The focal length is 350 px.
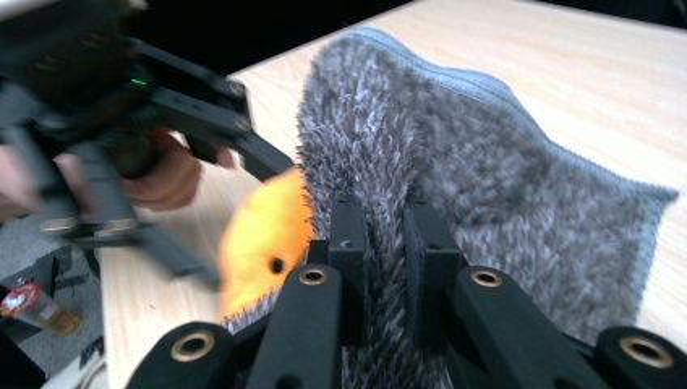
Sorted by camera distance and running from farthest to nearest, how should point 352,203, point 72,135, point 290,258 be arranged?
point 72,135 → point 290,258 → point 352,203

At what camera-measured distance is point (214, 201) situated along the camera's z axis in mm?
307

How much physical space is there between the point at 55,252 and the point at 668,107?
5.688 feet

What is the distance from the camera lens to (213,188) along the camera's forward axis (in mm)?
321

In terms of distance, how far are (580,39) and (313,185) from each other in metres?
0.434

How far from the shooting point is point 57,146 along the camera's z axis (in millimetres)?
158

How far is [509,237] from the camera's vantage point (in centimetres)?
11.0

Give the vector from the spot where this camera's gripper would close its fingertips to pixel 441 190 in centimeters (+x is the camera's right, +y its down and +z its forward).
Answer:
(2.3, -0.8, 0.0)

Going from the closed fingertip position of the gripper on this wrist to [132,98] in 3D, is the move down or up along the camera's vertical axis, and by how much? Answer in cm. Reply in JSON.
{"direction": "up", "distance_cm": 5.3}

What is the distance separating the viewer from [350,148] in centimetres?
11.2

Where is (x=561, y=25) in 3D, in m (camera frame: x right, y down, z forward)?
(0.272, -0.210, 0.435)

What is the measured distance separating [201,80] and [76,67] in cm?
5.2

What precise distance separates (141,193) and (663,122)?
38.8 centimetres

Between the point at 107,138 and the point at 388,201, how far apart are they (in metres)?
0.142

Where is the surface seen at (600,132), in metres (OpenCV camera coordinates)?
(0.210, -0.051, 0.285)

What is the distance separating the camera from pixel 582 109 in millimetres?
310

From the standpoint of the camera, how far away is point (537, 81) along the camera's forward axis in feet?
1.158

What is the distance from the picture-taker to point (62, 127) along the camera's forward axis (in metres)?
0.153

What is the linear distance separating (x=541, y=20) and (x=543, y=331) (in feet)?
1.716

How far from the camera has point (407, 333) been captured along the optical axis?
8.5 cm

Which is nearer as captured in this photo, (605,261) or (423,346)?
(423,346)

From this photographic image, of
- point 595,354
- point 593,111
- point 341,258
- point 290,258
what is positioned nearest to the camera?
point 595,354

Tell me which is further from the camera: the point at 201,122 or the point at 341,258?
the point at 201,122

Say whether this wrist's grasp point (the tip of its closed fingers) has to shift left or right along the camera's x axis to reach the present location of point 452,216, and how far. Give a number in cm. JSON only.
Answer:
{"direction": "right", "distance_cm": 2.5}

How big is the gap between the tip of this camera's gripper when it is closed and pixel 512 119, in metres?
0.056

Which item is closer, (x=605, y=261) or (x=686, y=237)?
(x=605, y=261)

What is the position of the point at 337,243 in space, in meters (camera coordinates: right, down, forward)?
(-0.001, 0.011, 0.077)
